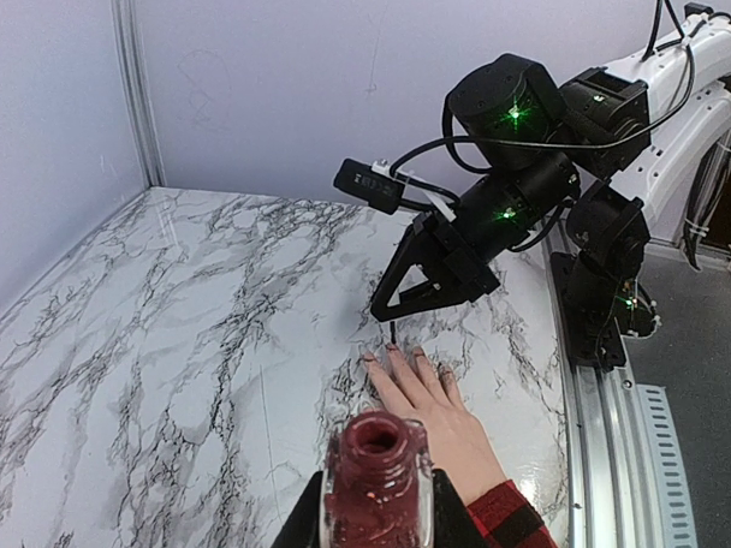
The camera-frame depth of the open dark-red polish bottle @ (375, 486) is 2.6 inches.
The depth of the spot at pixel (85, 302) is 17.6 inches.
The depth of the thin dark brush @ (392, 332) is 16.4 inches.
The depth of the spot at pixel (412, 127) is 23.4 inches.
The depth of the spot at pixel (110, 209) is 25.2 inches.
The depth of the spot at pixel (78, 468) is 10.8 inches.
